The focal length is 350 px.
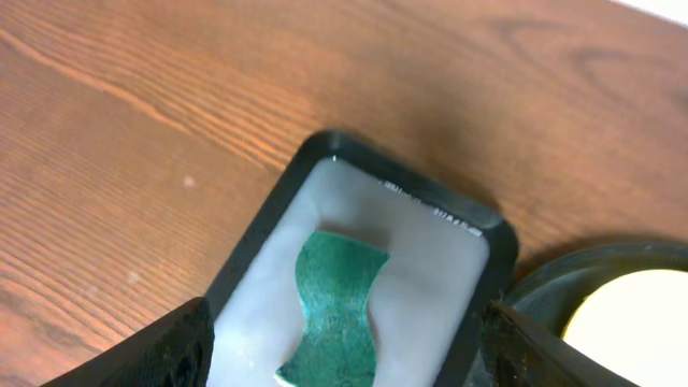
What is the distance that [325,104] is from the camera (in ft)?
1.105

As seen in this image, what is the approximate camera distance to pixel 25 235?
0.294 meters

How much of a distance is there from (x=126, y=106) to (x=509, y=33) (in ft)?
1.292

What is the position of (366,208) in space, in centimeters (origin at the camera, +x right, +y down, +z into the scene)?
(1.6, 1.2, 30.2)

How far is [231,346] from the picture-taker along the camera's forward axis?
0.268 meters

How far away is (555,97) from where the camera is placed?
34.5 centimetres

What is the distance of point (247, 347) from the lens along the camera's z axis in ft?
0.880

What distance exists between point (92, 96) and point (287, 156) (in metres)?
0.201

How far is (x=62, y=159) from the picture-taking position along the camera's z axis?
315mm

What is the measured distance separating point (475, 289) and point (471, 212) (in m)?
0.063

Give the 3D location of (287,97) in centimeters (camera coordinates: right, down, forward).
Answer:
(-5.8, -9.4, 33.8)

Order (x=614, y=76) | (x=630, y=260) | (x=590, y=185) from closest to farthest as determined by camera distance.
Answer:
1. (x=630, y=260)
2. (x=590, y=185)
3. (x=614, y=76)

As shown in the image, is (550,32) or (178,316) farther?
(550,32)

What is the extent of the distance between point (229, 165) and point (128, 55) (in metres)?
0.164

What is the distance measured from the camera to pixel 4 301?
279mm

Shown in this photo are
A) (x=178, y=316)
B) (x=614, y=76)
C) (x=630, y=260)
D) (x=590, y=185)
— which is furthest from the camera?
(x=614, y=76)

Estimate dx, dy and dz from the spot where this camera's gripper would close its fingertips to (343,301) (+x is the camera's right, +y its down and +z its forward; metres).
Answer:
(-0.002, 0.044, 0.159)

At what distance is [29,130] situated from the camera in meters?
0.323

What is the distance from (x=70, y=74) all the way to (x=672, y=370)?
59.0 centimetres

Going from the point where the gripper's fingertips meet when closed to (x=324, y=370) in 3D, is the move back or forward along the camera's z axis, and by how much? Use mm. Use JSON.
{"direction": "forward", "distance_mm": 145}

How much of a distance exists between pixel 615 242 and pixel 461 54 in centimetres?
22.7

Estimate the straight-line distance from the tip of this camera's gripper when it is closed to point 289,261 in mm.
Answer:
200

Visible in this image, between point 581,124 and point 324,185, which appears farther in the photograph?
point 581,124

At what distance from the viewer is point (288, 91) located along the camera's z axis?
34.0 centimetres

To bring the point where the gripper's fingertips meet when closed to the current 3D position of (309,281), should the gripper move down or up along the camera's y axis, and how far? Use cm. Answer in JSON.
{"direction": "down", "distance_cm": 3.1}

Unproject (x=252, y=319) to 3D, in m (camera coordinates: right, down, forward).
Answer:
(-0.075, 0.099, 0.274)

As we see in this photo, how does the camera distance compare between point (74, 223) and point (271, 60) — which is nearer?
point (74, 223)
